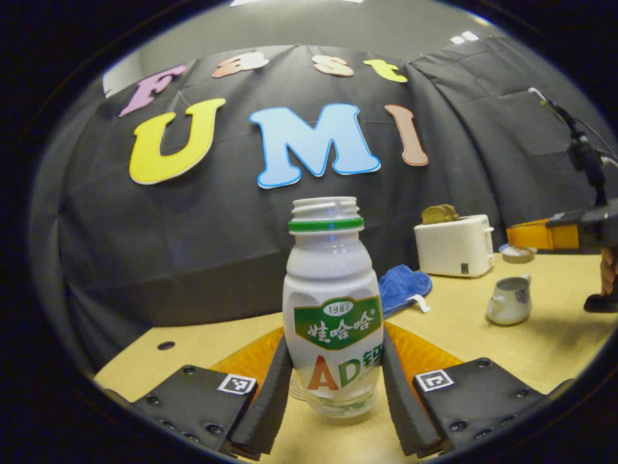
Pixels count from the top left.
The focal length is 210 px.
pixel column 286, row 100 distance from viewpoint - 0.404 metres.
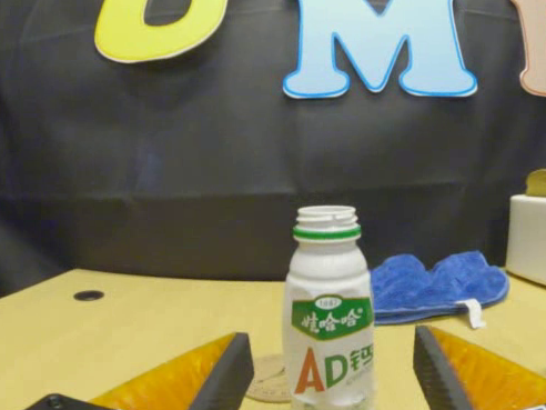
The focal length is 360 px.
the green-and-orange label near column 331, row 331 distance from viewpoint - 0.186 metres.
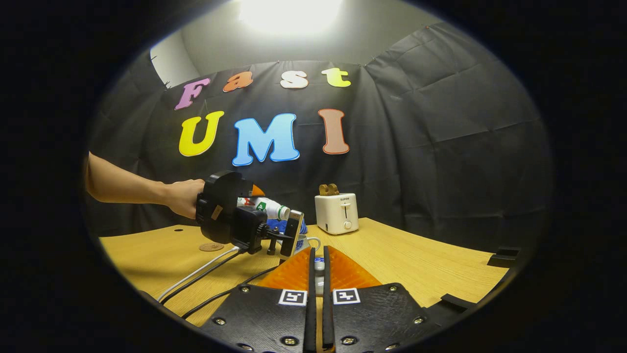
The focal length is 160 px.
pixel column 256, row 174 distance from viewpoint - 0.750 metres.
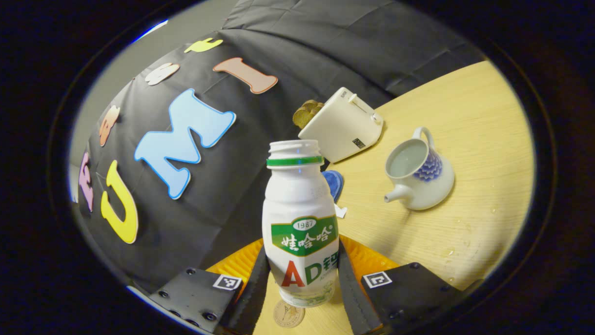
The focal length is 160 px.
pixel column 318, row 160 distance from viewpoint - 0.091 metres.
